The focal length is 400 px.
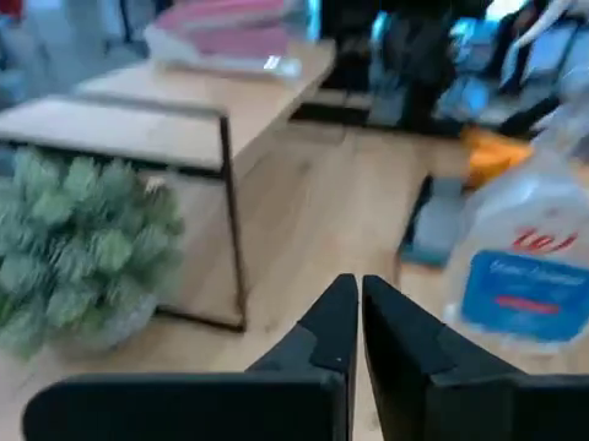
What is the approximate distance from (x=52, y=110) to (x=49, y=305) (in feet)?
0.591

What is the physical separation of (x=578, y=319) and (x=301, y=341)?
0.999 feet

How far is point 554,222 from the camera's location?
247 millimetres

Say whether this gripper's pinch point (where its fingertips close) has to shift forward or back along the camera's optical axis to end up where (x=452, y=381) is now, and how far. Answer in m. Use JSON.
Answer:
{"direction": "back", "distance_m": 0.056}

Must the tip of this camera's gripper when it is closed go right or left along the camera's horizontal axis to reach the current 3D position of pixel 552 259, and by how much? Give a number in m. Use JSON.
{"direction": "right", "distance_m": 0.162}

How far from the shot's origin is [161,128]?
0.306 m

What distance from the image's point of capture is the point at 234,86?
39.9cm

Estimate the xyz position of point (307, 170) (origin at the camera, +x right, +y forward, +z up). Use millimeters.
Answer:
(20, 573, 71)

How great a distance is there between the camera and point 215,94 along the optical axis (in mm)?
376

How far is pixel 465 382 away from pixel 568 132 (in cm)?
24.6

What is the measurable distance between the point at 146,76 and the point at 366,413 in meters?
0.384

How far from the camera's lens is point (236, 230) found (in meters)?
0.279

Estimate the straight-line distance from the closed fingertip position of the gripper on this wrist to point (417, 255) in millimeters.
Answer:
317

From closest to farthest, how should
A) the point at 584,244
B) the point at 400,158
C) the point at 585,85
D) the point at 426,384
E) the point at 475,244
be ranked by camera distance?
the point at 426,384 → the point at 585,85 → the point at 584,244 → the point at 475,244 → the point at 400,158

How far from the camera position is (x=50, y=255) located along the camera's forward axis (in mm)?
240

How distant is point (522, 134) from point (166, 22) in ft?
1.766

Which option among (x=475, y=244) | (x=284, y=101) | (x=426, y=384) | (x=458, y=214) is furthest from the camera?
(x=458, y=214)

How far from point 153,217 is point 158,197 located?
17 mm

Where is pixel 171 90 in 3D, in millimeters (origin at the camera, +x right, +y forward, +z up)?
(-116, 389, 124)

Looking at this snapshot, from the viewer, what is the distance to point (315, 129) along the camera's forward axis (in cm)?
70.3

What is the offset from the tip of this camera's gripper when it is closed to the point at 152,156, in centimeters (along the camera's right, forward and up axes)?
(-11.0, 15.5, 6.1)

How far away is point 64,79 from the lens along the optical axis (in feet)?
9.647

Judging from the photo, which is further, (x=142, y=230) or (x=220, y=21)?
(x=220, y=21)

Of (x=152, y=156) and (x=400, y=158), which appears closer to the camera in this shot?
(x=152, y=156)

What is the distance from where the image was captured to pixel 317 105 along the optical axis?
0.798m

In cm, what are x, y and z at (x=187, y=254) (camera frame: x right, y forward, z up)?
(-10.9, 41.8, -3.5)
